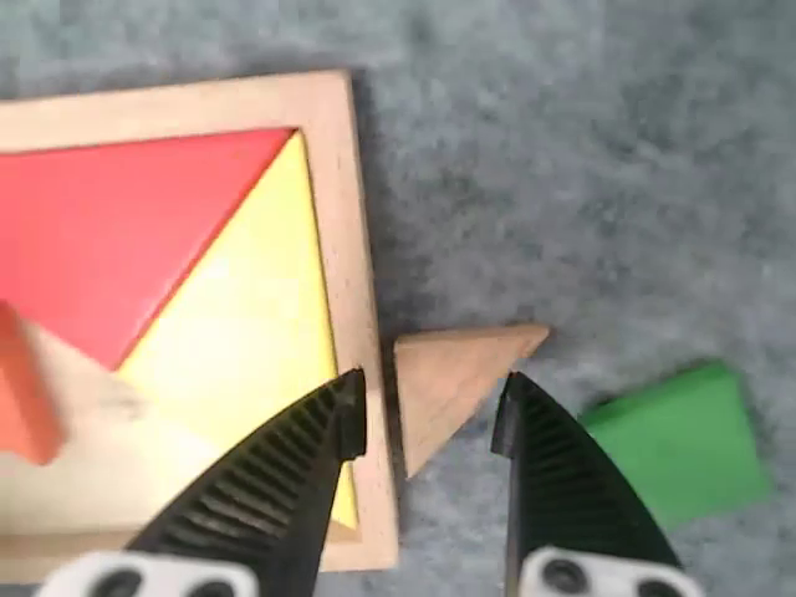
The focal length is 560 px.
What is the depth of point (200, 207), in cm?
11.2
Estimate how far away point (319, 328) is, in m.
0.121
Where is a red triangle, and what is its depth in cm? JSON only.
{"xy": [106, 224], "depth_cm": 11.4}
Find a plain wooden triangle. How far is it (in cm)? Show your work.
Position in the image: (445, 370)
Endpoints: (410, 336), (479, 403)
Size in the image = √((479 − 410)² + (403 − 336)²) = 96 px
True size ≈ 2.2 cm
Depth = focal length × true size ÷ size in the image = 560 × 2.2 ÷ 96 = 12.8 cm
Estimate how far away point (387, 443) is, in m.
0.131
